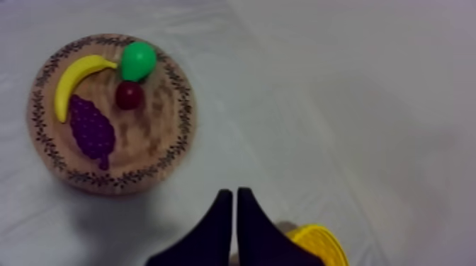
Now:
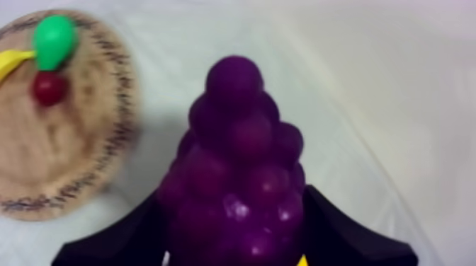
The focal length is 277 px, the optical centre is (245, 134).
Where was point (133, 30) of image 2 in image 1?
[193, 72]
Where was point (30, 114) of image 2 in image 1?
[107, 112]
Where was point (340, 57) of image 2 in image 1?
[336, 116]
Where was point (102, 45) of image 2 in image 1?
[170, 76]
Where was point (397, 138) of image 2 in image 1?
[375, 180]
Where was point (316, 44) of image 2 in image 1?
[320, 105]
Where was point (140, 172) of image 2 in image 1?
[188, 174]
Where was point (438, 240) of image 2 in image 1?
out of view
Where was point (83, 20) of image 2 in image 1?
[159, 54]
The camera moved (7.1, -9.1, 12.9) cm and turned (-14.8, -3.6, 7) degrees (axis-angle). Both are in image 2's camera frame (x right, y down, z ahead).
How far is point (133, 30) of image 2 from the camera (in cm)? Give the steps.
Same point in image 1: (193, 72)
Lens distortion: too large to triangulate
Estimated depth ≈ 36.1 cm
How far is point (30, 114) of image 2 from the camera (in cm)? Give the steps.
Same point in image 1: (107, 112)
Lens distortion: too large to triangulate
Estimated depth ≈ 28.4 cm
